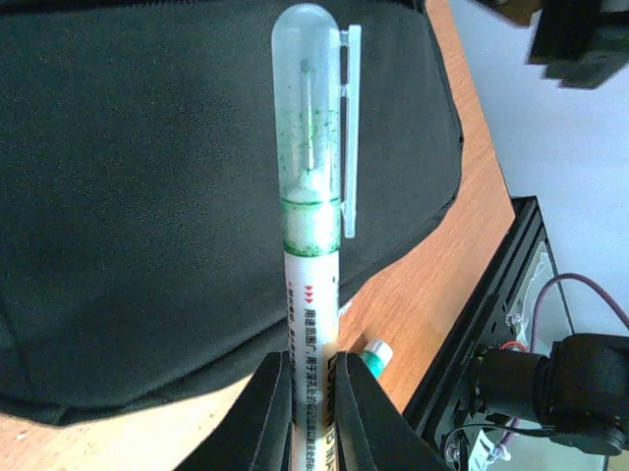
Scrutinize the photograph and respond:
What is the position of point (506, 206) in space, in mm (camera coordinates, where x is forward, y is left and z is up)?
(513, -263, 42)

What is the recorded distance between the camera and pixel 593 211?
54.6 cm

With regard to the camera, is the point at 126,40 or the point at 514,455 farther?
the point at 514,455

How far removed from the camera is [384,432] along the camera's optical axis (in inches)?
2.34

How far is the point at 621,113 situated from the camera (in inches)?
18.40

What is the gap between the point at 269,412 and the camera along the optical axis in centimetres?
6.4

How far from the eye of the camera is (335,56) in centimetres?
6.7

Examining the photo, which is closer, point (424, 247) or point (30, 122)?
point (30, 122)

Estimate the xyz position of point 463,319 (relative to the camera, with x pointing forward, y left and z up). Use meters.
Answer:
(0.407, -0.162, -0.087)

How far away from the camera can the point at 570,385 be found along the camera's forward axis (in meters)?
0.310

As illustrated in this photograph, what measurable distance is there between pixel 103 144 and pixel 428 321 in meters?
0.319

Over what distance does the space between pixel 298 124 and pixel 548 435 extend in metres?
0.372

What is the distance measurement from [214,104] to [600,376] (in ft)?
1.151

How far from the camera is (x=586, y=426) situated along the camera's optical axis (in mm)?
294

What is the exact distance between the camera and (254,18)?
0.130m

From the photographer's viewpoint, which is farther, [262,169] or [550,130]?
[550,130]

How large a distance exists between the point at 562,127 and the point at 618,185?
0.359ft

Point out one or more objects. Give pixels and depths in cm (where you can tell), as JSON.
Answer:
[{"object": "black fabric", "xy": [139, 196], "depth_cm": 11.2}, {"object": "clear cap", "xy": [313, 187]}]
